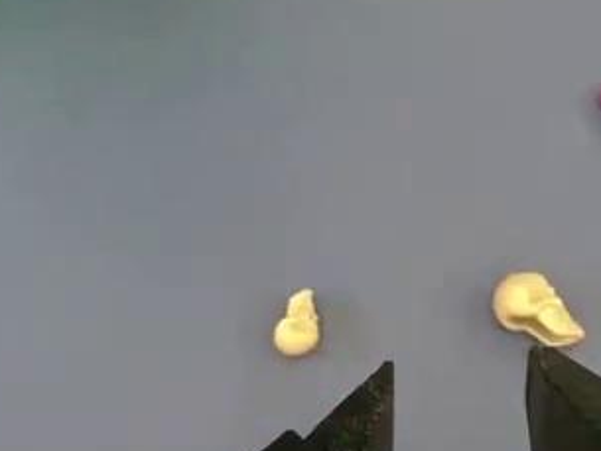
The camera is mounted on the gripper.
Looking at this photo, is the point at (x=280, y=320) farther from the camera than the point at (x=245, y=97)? No
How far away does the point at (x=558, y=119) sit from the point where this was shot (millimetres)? 261
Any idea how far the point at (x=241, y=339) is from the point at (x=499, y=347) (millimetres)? 96
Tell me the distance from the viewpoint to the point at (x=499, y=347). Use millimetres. 226
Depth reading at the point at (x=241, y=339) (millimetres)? 240
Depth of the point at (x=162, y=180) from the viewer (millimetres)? 272
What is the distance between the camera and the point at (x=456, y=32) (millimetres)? 284
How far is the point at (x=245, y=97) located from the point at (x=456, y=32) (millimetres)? 98
